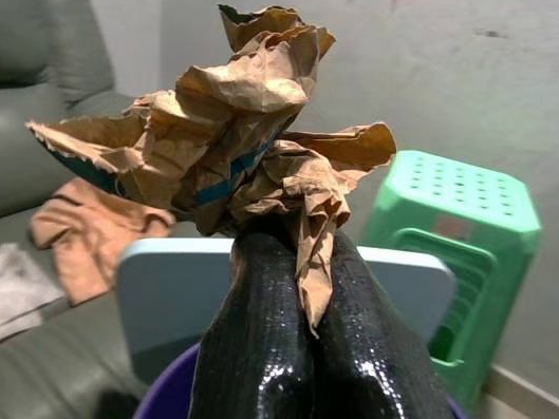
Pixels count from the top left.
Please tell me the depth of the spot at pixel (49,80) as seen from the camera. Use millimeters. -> That's 889 mm.
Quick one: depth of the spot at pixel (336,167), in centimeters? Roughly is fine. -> I'd estimate 10 cm.
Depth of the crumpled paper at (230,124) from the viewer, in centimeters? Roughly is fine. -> It's roughly 9 cm from the lens.
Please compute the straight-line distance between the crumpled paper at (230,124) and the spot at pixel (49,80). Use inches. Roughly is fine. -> roughly 38 in
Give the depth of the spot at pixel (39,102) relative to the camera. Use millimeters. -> 863 mm, roughly.
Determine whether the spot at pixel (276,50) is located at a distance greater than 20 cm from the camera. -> No
